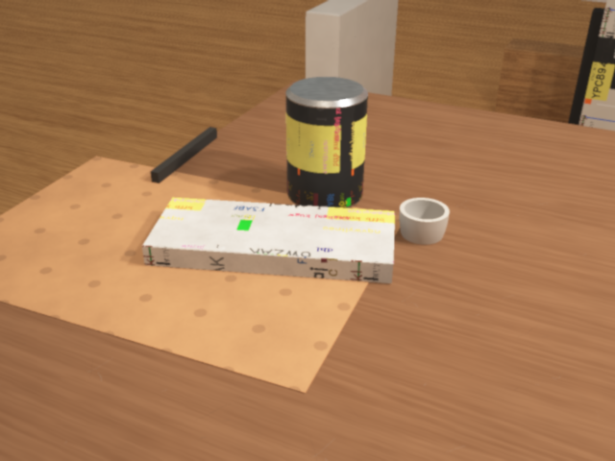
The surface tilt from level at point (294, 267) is 90°.
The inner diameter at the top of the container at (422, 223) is 3.5 cm.
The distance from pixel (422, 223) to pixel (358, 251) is 6.9 cm.
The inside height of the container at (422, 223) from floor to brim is 2.2 cm.
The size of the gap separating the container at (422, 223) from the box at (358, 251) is 0.4 cm.
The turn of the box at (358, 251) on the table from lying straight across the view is 7°.
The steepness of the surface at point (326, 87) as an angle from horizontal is 0°.
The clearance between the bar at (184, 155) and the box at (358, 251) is 7.1 cm.
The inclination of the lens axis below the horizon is 31°.
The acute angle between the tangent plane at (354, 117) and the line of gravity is 0°.
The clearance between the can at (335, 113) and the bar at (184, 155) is 12.9 cm.
